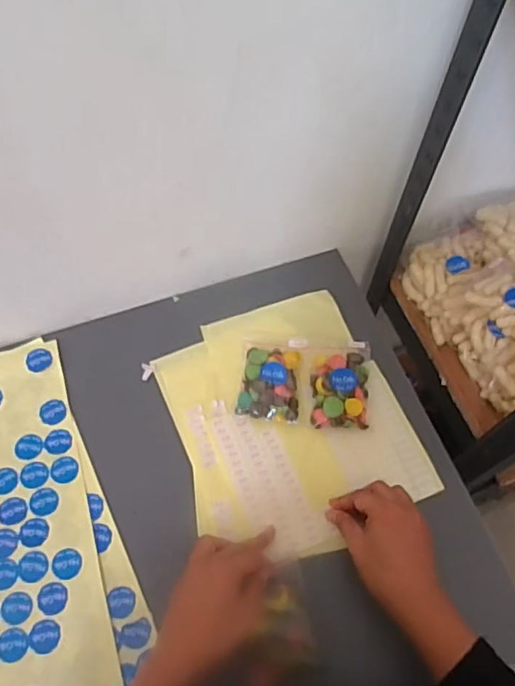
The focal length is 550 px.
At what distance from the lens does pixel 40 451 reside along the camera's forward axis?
1.857 feet

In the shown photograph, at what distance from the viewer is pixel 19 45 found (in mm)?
380

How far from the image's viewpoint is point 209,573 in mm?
446

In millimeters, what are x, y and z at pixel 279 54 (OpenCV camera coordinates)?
(17, -221, 447)

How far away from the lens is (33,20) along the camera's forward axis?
372mm

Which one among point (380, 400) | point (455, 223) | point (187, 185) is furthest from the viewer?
point (455, 223)

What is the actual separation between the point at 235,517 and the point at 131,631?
140 mm

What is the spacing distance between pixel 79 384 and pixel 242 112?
1.071ft

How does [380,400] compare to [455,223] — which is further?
[455,223]

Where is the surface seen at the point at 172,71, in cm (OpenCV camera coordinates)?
(-6.2, -19.5, 42.0)

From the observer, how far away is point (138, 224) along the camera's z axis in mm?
554

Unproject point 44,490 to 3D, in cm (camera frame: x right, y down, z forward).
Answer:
(-21.4, 15.2, 54.5)

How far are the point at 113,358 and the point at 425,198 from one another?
39.9cm

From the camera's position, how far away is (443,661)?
0.416 metres

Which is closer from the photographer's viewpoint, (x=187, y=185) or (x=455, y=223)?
(x=187, y=185)

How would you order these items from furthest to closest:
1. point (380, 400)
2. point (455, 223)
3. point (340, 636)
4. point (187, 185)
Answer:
point (455, 223) > point (380, 400) > point (187, 185) > point (340, 636)

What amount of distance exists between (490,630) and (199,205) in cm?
49.8

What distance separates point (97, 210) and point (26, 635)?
39.4cm

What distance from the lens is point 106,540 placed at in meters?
0.527

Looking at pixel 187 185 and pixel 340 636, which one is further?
pixel 187 185

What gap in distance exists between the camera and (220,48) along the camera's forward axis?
1.386 feet

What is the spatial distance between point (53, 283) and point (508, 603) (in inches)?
21.74

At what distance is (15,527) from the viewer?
0.526 m
